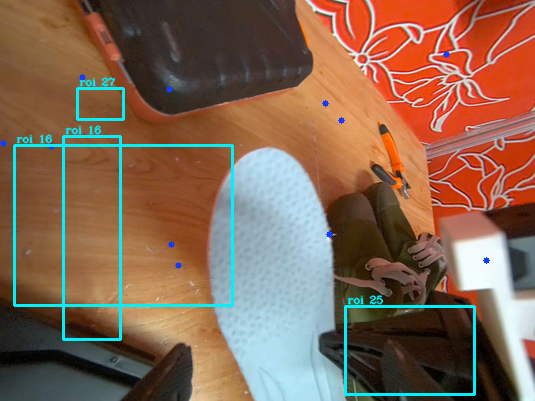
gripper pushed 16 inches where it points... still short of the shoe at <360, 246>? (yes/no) No
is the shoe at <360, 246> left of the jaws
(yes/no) No
